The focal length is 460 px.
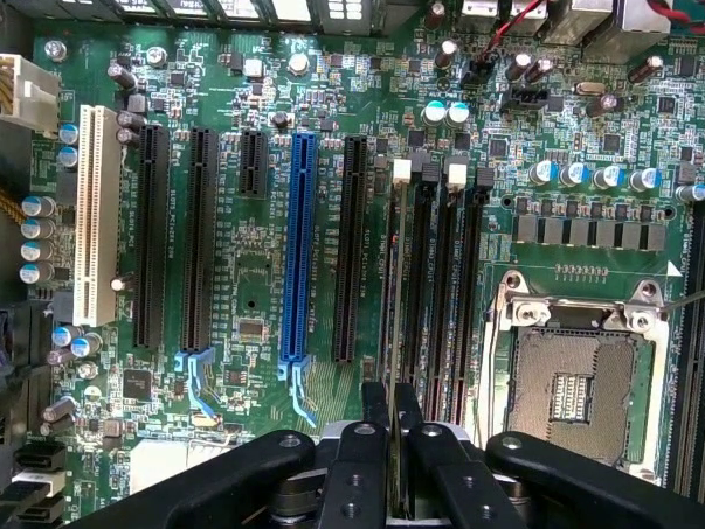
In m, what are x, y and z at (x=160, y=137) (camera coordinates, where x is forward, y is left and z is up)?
(0.181, 0.076, 0.050)

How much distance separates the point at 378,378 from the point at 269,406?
0.157 ft

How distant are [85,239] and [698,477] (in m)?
0.268

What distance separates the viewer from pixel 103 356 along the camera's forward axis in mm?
195

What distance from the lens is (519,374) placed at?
7.48 inches

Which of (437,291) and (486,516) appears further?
(437,291)

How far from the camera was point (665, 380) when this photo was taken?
0.190 meters

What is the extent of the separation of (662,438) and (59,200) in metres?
0.271

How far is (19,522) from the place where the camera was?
0.626 feet

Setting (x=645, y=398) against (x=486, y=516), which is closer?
(x=486, y=516)

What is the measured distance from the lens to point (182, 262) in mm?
192

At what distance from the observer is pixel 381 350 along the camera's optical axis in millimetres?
191

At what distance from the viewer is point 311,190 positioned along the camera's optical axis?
184 millimetres

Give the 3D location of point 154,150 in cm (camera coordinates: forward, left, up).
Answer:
(18.0, 7.8, 4.5)

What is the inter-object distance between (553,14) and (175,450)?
0.229 meters

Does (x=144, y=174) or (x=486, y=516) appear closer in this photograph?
(x=486, y=516)

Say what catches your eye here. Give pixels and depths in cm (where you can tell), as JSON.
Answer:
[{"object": "ram", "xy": [395, 356]}, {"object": "empty processor socket", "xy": [576, 383], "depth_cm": 19.0}]

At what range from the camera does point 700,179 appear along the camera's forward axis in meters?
0.186
